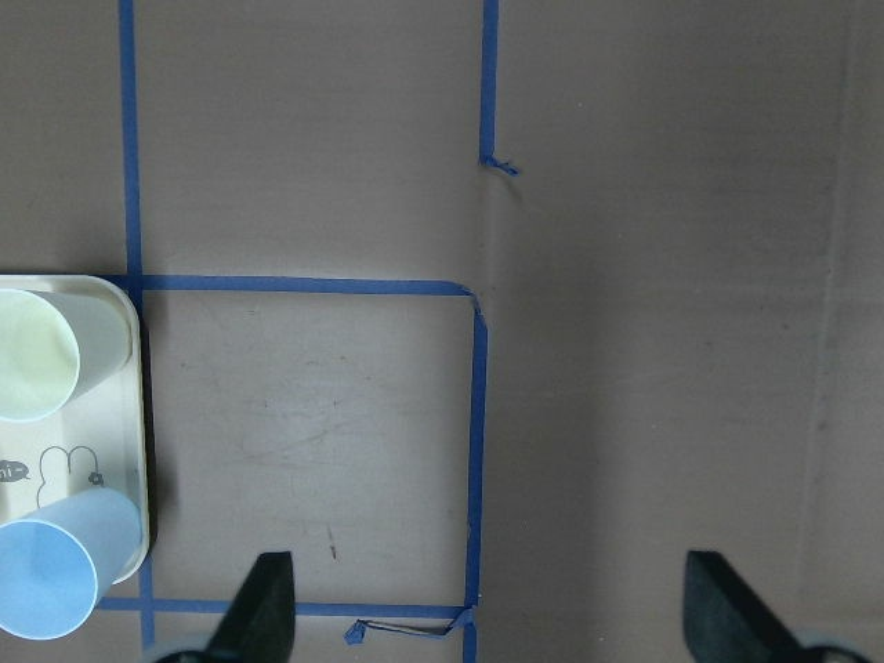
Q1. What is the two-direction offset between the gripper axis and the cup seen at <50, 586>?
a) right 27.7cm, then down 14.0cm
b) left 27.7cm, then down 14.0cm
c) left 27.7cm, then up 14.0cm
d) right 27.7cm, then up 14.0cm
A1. b) left 27.7cm, then down 14.0cm

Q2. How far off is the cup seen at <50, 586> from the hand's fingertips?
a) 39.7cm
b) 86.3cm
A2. a) 39.7cm

